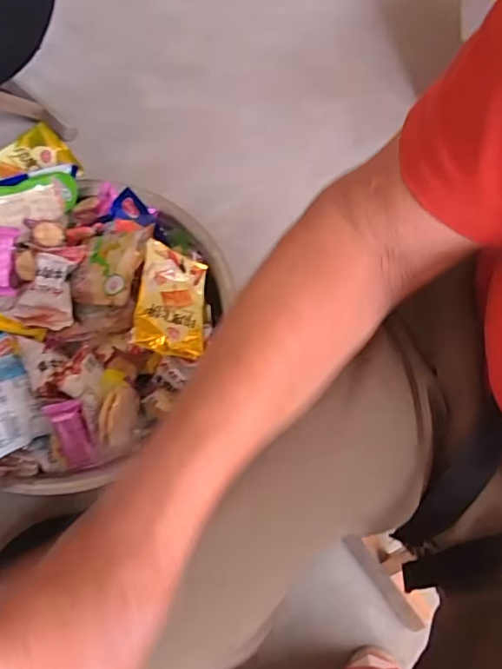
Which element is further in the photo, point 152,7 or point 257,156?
point 152,7

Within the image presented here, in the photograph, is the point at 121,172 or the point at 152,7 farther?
the point at 152,7

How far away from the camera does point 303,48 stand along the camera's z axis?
108.2cm

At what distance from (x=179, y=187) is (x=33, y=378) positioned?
1.603 feet

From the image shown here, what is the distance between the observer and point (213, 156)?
3.218ft

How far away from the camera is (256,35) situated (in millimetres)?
1069

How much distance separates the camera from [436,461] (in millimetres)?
325

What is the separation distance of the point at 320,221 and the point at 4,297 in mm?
517

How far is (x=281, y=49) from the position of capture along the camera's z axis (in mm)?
1067

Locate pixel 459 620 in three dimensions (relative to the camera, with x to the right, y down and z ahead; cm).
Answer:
(15.4, 21.2, 37.8)

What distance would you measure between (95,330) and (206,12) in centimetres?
82.2

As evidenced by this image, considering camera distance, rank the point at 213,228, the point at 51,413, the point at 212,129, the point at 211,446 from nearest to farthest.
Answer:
the point at 211,446, the point at 51,413, the point at 213,228, the point at 212,129

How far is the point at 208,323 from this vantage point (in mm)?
701

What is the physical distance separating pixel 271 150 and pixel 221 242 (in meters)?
0.207

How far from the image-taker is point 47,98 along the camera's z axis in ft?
3.207

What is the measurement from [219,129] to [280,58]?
220mm

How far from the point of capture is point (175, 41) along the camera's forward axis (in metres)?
1.078

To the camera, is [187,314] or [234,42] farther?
[234,42]

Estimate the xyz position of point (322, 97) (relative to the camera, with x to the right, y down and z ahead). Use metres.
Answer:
(0.144, -0.475, 1.024)

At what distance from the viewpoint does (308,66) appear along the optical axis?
106.5 centimetres

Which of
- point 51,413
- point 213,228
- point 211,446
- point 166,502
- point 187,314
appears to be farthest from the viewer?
point 213,228

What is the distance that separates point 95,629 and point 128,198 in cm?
61.9

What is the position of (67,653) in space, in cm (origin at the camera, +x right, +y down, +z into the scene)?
(-6.2, 10.7, 17.1)
